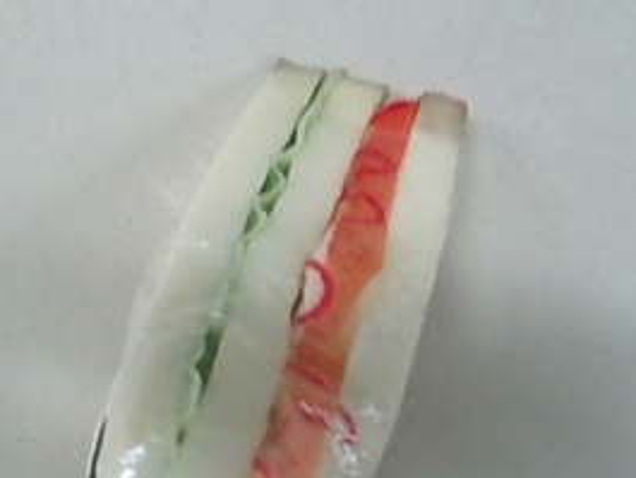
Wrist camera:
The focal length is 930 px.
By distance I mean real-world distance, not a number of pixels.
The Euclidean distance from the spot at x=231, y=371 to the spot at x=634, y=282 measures 0.127 metres.
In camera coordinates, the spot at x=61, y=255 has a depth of 0.225 metres.
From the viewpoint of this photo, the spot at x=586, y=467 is 0.237 metres away.
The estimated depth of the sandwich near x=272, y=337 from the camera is 0.145 metres.
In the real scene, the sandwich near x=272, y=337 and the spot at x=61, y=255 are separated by 0.098 metres, point to point.
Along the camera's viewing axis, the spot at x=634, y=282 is 0.229 metres out.
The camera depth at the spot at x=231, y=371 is 0.141 metres.
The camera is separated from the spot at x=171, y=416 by 0.137 metres.
